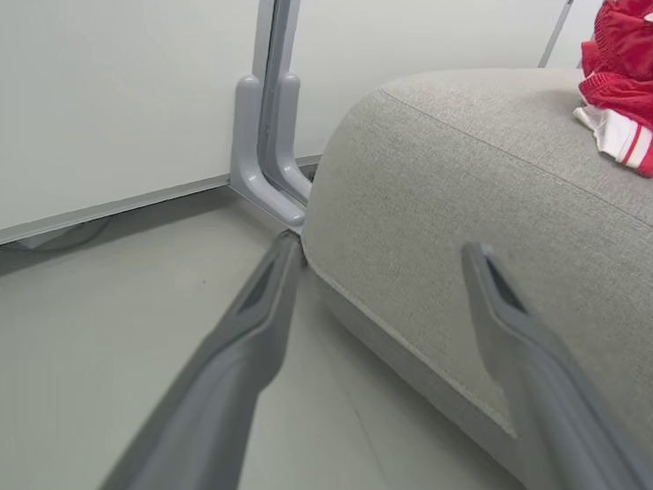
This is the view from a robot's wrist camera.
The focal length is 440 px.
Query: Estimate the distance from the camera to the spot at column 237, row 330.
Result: 8.3 centimetres
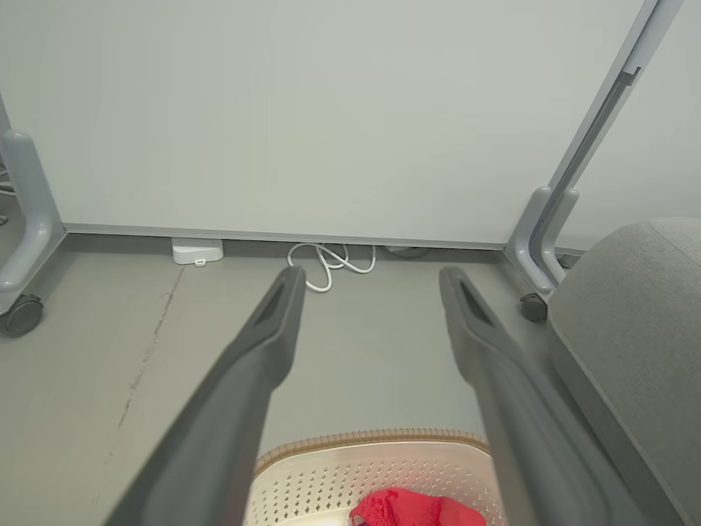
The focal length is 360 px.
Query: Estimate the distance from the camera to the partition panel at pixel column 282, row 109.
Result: 58.0 centimetres
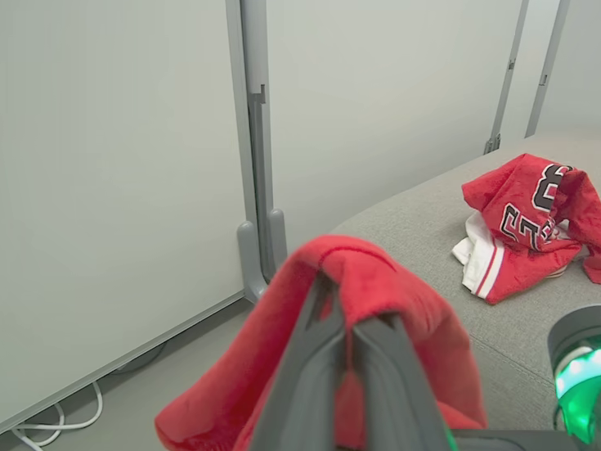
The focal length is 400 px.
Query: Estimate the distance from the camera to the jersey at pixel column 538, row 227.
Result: 41.4 centimetres
